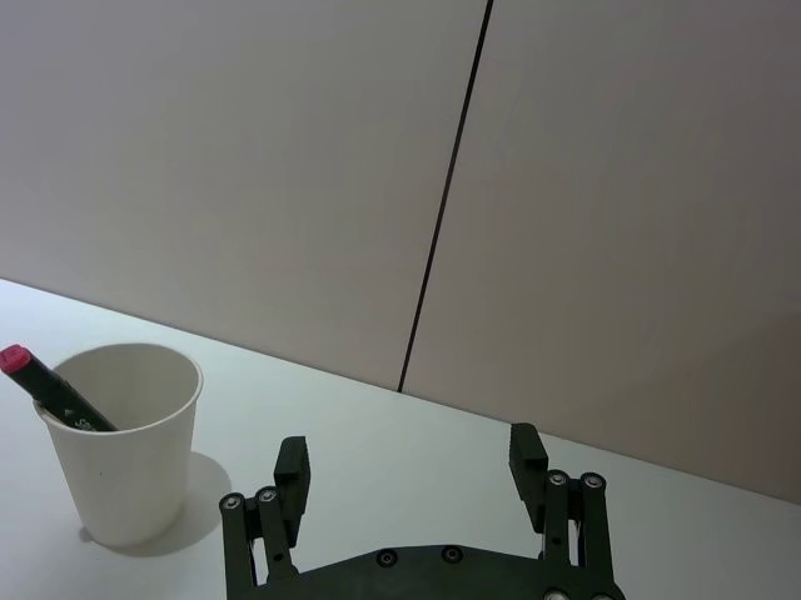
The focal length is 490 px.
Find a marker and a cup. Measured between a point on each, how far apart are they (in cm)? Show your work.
Marker: pixel (59, 399), depth ~ 26.6 cm
Cup: pixel (127, 474), depth ~ 27.9 cm
Offset in the image plane ~ 5.4 cm
Depth offset = 27.9 - 26.6 = 1.3 cm
Total distance = sqrt(offset in the image plane**2 + depth offset**2) = sqrt(5.4**2 + 1.3**2) = 5.6 cm
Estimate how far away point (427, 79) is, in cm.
38.6
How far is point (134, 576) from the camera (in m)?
0.313
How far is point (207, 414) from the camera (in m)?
0.449
